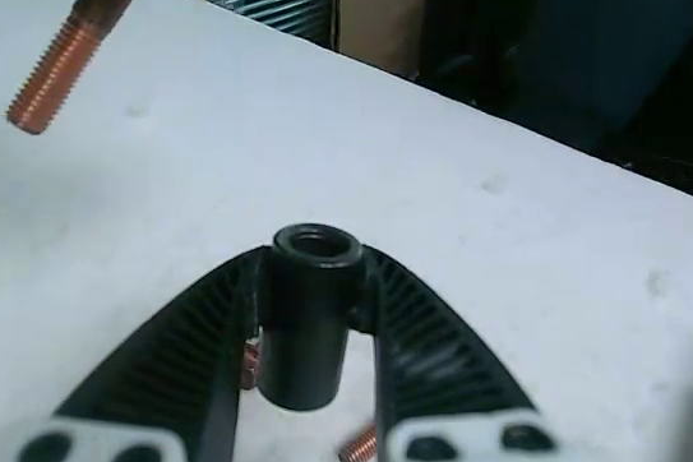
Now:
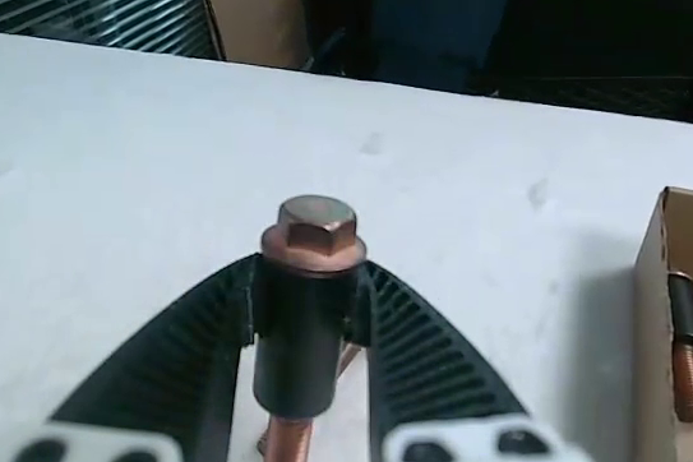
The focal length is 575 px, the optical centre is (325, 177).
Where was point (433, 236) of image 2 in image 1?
[544, 295]
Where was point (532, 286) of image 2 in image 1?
[639, 378]
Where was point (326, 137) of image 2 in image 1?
[448, 163]
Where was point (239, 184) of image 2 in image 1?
[358, 186]
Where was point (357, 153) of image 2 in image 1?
[478, 188]
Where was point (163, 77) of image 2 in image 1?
[302, 61]
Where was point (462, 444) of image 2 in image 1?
on the gripper
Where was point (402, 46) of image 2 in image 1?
[538, 92]
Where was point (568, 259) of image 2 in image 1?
[681, 361]
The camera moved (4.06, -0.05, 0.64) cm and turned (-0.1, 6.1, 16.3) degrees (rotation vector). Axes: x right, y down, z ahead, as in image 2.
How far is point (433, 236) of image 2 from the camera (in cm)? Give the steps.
Same point in image 1: (544, 295)
Lens distortion: small
Corrected for the turn = (544, 295) rotated by (0.1, -6.1, -16.3) degrees = (500, 234)
Shift in x = 500 − 433 = 67 px
Pixels from centre = 500 − 325 = 175 px
Depth = (focal length × move right − pixels from centre × move ahead) ÷ shift = (575 × 4.06 − 175 × 0.64) ÷ 67 = (2334.5 − 112) ÷ 67 = 2222.5 ÷ 67 = 33.2 cm
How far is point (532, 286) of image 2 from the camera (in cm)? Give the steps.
Same point in image 1: (639, 378)
Lens distortion: small
Corrected for the turn = (639, 378) rotated by (0.1, -6.1, -16.3) degrees = (604, 283)
Shift in x = 604 − 532 = 72 px
Pixels from centre = 604 − 325 = 279 px
Depth = (focal length × move right − pixels from centre × move ahead) ÷ shift = (575 × 4.06 − 279 × 0.64) ÷ 72 = (2334.5 − 178.56) ÷ 72 = 2155.94 ÷ 72 = 29.9 cm
